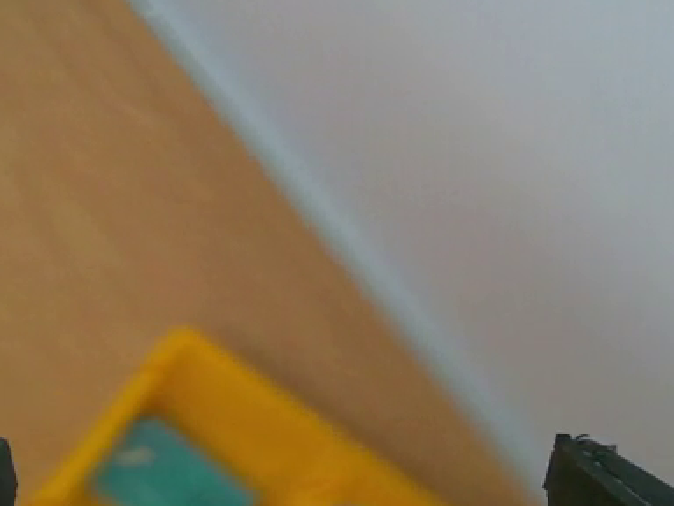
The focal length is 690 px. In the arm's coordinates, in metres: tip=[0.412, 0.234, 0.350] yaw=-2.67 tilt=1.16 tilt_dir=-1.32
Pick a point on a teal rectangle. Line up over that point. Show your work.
Teal rectangle: pixel (172, 492)
Going straight down, the gripper lands: below the image
Offset right in the image ≈ 0.087 m
Offset up in the image ≈ 0.092 m
Image right, in the arm's axes = (cos(yaw), sin(yaw)) = (cos(-2.67), sin(-2.67)) = (-0.891, -0.454)
Image up, in the arm's axes = (-sin(yaw), cos(yaw)) = (0.454, -0.891)
Move = offset right · image right + offset up · image up = 0.087 · (-0.891, -0.454) + 0.092 · (0.454, -0.891) = (-0.036, -0.121) m
Goal = tip + move = (0.412, 0.234) + (-0.036, -0.121) = (0.376, 0.113) m
Distance to move = √((-0.036)² + (-0.121)²) = 0.126 m
Lined up before the move (within 0.02 m)? 0.126 ≥ 0.02, so no
